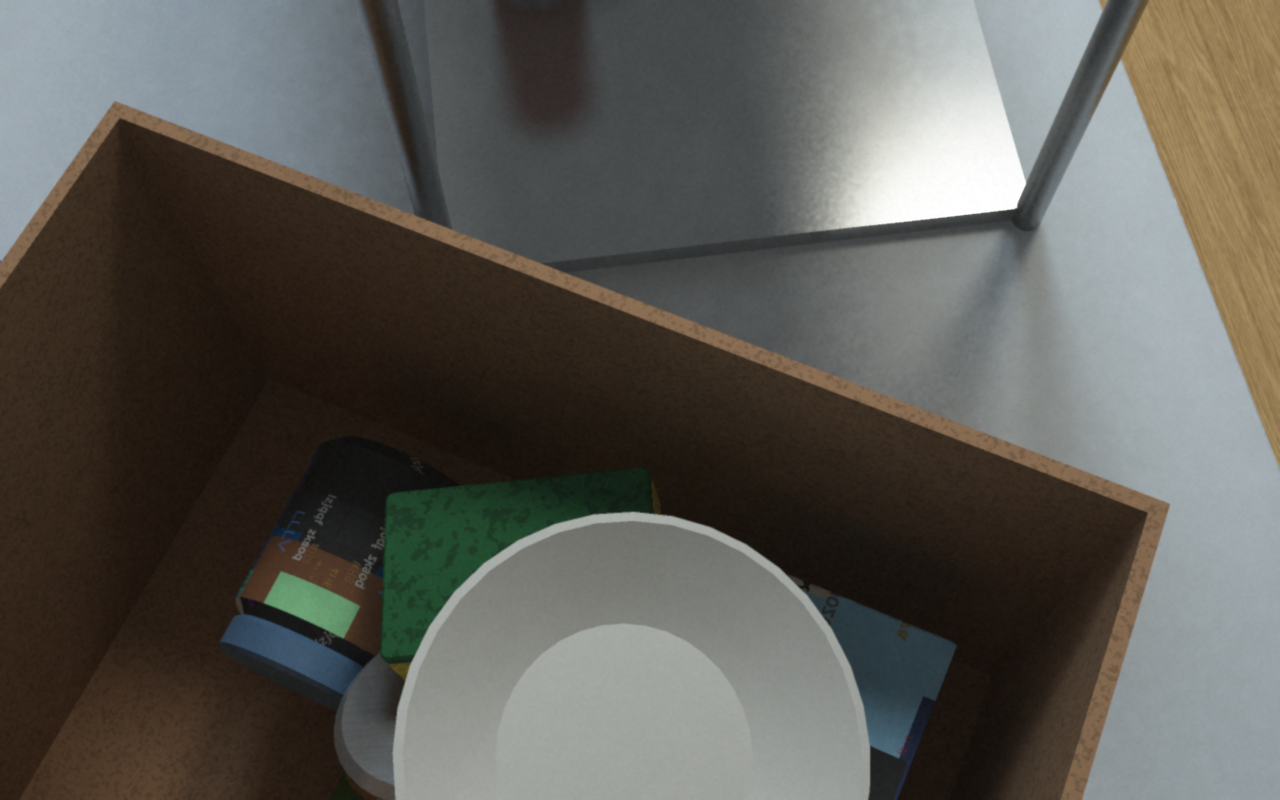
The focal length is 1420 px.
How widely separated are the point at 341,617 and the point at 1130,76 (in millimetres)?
1414

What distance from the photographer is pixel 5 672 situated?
564 mm

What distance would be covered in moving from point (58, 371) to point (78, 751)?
0.196m

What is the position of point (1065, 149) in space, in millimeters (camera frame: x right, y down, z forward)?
(199, -117, 664)

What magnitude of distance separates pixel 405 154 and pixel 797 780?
0.304m

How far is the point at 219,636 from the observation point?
644mm

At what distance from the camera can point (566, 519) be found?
20.07 inches

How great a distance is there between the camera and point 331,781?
61.7cm

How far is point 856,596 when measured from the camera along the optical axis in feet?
2.026

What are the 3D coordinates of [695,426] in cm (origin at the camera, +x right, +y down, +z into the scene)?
(2.1, 1.0, 52.6)

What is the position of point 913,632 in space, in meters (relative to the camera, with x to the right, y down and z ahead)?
(0.099, 0.084, 0.516)

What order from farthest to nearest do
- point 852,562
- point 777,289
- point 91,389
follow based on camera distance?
point 777,289 > point 852,562 > point 91,389

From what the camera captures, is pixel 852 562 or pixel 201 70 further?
pixel 201 70

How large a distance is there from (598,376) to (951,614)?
18.6 cm

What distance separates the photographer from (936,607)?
58.8 cm

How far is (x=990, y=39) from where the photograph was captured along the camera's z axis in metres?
0.782

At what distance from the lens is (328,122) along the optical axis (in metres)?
0.761

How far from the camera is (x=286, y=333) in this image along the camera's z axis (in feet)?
2.054

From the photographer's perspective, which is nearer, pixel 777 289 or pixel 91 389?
pixel 91 389

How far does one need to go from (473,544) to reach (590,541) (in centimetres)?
6.0

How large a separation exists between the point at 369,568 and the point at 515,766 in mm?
121

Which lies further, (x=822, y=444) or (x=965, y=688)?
(x=965, y=688)

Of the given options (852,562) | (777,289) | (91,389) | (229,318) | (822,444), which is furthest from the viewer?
(777,289)
